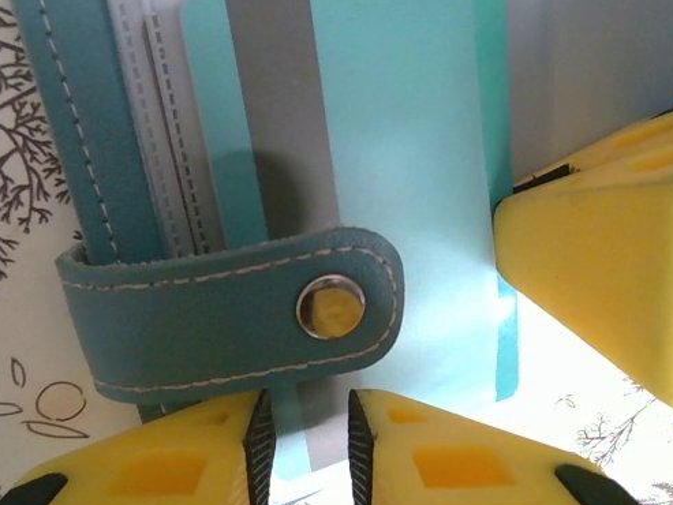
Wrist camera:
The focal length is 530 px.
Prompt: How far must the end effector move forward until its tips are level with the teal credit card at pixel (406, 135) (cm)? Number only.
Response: 1.5

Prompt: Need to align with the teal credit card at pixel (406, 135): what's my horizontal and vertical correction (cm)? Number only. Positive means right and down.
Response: 1.5, -4.6

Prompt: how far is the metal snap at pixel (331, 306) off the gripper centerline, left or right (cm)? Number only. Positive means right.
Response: 0.2

